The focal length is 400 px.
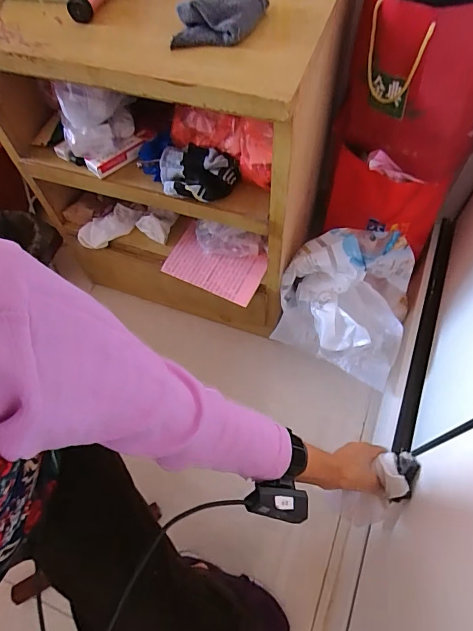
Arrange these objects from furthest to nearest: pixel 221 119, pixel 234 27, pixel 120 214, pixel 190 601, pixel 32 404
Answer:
1. pixel 120 214
2. pixel 221 119
3. pixel 234 27
4. pixel 190 601
5. pixel 32 404

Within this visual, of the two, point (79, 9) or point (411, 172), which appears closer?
point (79, 9)

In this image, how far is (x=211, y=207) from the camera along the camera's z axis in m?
0.679

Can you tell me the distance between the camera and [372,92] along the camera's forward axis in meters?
0.674

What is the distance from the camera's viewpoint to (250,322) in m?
1.007

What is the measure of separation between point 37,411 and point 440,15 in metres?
0.649

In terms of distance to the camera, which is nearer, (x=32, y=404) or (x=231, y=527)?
(x=32, y=404)

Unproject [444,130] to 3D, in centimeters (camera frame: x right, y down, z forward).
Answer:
(34.4, -30.6, 66.9)

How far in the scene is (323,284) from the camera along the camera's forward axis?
80.6 cm

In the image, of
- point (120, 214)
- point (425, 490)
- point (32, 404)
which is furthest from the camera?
point (120, 214)

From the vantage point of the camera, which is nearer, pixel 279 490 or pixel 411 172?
pixel 279 490

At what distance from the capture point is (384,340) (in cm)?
82.5

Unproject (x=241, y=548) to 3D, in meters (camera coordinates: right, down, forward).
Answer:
(0.011, 0.554, 0.964)

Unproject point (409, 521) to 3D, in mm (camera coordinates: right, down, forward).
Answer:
(325, 386, 759)

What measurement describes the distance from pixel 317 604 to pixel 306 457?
514 millimetres

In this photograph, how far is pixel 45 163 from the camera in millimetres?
757

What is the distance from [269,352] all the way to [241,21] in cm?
71.2

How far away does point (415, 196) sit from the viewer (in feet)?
2.603

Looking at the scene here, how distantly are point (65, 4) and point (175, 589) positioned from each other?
2.520ft

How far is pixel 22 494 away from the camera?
34.8 centimetres

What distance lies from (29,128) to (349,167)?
621mm

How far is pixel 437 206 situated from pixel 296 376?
1.625 ft

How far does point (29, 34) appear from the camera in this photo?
56.1 centimetres
